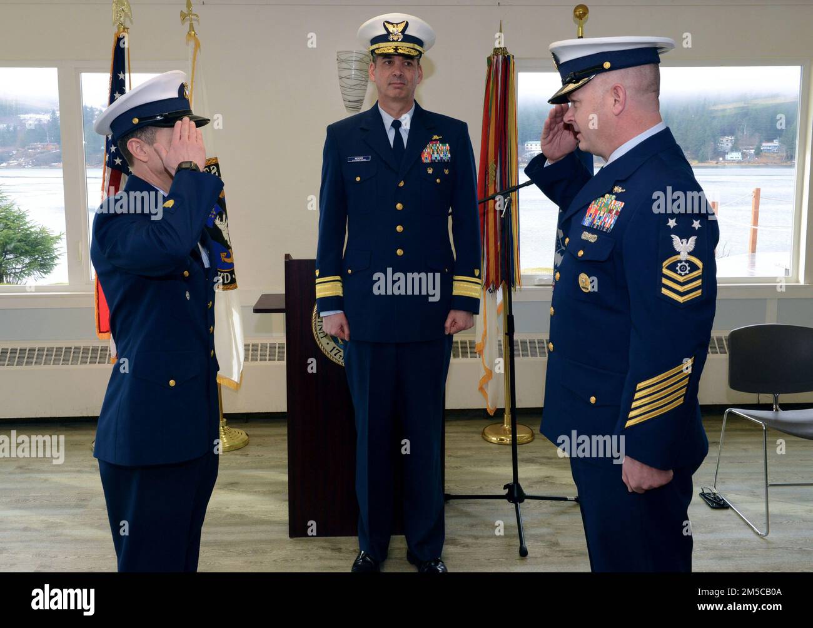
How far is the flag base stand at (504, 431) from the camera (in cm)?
466.4
